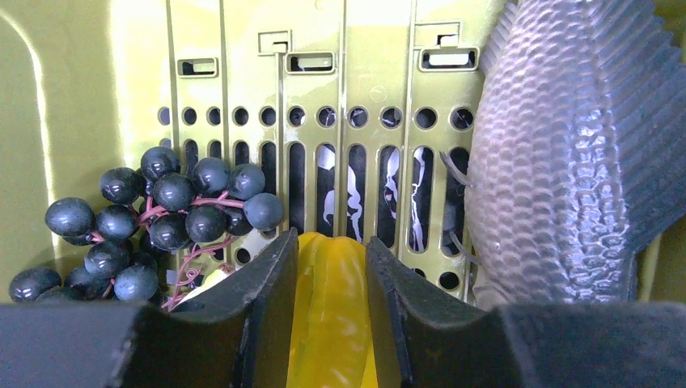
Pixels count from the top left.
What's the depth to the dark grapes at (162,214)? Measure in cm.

18.2

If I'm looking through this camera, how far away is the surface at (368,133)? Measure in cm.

16.8

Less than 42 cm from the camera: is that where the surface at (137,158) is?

Yes.

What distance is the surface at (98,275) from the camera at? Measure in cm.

16.1

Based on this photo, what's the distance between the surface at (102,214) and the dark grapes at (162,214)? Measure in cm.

2.7

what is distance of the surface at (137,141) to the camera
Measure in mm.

203

